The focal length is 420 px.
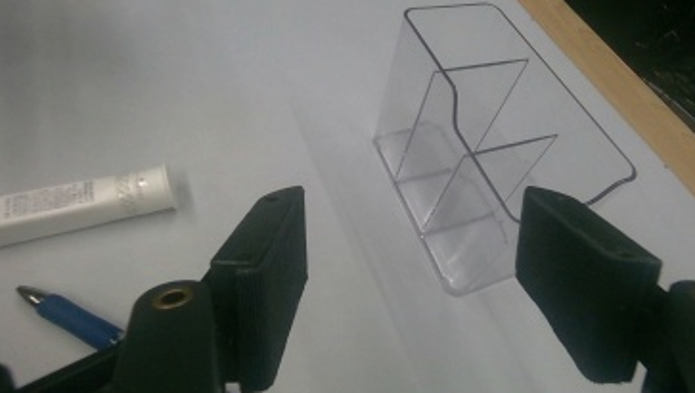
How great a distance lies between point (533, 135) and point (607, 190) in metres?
0.056

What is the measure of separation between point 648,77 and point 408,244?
1867mm

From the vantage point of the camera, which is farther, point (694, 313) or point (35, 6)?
point (35, 6)

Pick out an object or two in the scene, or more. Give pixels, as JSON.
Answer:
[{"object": "organizer", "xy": [498, 142]}]

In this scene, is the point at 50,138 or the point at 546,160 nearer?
the point at 546,160

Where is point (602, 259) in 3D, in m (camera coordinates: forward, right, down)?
(0.068, 0.043, 0.011)

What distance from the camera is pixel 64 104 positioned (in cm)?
27.5

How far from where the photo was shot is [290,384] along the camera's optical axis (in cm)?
20.2

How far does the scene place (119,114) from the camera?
0.278 meters

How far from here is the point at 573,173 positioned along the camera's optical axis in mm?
203

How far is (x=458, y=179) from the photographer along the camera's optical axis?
18.9cm

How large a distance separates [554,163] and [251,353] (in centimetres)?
19.6

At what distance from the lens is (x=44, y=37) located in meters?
0.306

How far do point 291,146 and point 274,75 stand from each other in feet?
0.235

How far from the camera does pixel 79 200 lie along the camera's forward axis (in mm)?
216

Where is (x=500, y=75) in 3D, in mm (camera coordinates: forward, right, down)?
(224, 85, -67)

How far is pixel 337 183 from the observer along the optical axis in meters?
0.272

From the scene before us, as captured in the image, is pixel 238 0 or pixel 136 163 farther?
pixel 238 0
